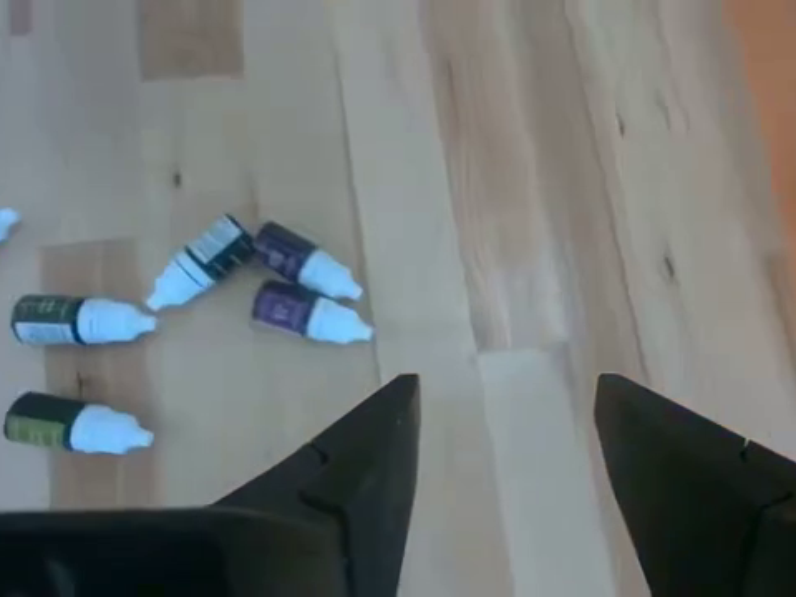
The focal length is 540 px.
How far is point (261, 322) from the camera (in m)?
0.232
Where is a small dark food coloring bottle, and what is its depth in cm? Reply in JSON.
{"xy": [52, 422], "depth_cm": 19.7}
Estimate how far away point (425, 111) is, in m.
0.262
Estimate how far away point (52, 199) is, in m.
0.229
